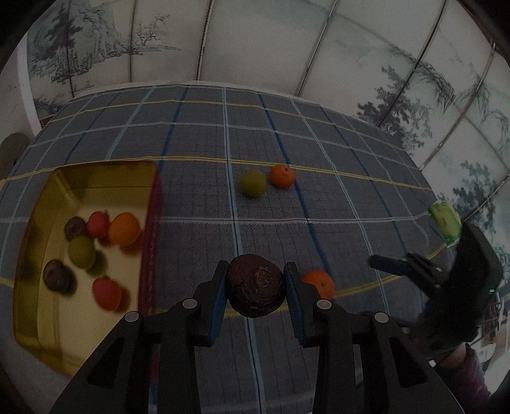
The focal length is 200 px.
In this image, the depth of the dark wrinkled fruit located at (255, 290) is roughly 96mm.
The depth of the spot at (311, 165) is 346mm.
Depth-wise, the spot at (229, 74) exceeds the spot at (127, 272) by 557mm.
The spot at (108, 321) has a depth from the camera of 137mm.
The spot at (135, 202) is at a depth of 218mm.
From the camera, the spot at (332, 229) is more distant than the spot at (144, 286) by 137mm.
